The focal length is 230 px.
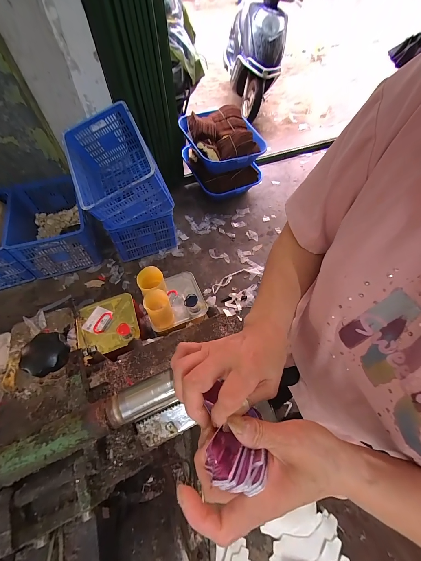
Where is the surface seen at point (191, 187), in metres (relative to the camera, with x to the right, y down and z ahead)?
(-0.165, -0.834, 2.055)

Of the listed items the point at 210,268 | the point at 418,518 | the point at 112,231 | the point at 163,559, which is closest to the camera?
the point at 418,518

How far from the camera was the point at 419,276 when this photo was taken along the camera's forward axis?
0.17 m

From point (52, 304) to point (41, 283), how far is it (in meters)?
0.21

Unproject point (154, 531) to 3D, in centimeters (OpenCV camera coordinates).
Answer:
(-6.7, 30.1, 27.6)

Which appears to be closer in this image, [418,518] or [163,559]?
[418,518]

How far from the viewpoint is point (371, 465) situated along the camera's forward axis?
187mm

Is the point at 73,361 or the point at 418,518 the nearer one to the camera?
the point at 418,518

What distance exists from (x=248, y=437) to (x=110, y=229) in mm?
1328

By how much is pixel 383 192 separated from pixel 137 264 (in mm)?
1492

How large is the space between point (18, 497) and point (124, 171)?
166.4 cm

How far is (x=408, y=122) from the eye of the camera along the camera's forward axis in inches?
6.91

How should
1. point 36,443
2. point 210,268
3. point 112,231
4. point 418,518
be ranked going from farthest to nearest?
point 210,268, point 112,231, point 36,443, point 418,518

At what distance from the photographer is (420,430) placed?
0.571 feet

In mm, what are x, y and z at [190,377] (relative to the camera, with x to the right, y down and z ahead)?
(-17, 82, 196)

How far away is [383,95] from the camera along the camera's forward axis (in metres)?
0.20

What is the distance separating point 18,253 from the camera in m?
1.26

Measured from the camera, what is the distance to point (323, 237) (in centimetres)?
28.1

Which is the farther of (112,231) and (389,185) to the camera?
(112,231)

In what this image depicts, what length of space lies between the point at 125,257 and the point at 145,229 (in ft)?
0.82

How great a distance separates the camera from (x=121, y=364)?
0.32m

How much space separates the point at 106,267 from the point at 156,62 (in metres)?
1.15

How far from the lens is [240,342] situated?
0.23 meters
